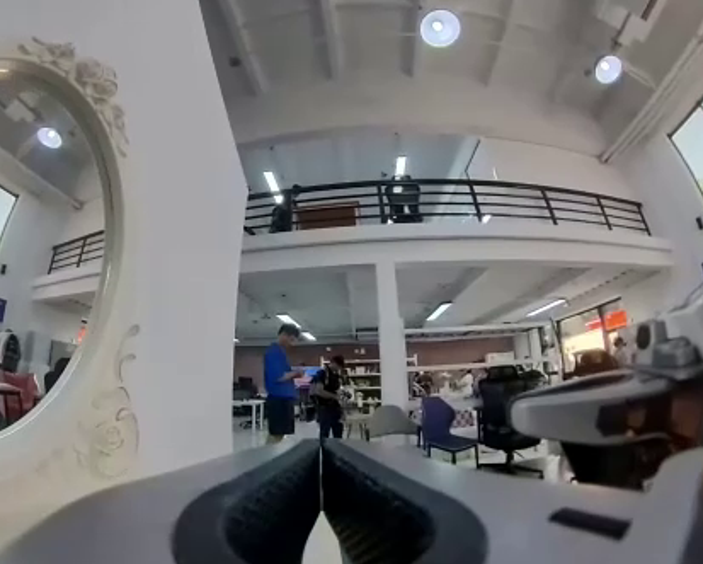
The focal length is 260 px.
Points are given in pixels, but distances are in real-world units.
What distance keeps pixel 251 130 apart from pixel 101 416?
4.942m

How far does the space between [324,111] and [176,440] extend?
192.33 inches

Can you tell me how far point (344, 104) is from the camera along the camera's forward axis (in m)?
4.037

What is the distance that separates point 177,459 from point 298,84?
543.1 centimetres

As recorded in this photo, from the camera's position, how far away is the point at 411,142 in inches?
176.67

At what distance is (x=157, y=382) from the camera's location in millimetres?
494

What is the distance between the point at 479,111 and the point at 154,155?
207.44 inches

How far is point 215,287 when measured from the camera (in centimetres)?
88.6

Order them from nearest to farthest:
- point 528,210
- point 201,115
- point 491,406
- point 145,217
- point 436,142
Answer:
point 145,217
point 201,115
point 491,406
point 528,210
point 436,142

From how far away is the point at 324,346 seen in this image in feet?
18.442

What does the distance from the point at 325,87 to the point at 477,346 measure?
5922 millimetres

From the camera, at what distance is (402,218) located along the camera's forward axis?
139.07 inches

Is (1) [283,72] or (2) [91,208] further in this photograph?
(1) [283,72]

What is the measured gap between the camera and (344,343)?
18.452ft

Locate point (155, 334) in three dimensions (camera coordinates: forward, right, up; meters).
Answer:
(0.519, -0.487, -0.125)

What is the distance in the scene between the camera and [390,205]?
353.4 cm

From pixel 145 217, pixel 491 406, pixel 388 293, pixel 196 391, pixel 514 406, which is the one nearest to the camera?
pixel 514 406

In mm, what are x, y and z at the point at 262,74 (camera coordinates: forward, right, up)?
(3820, -1465, 3808)

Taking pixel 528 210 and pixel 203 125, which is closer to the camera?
pixel 203 125

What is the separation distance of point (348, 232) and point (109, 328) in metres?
2.980

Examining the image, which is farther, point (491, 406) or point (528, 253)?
point (528, 253)

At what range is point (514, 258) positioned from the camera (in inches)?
121.59

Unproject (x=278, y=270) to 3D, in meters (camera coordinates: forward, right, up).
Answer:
(3.214, -0.941, 0.164)
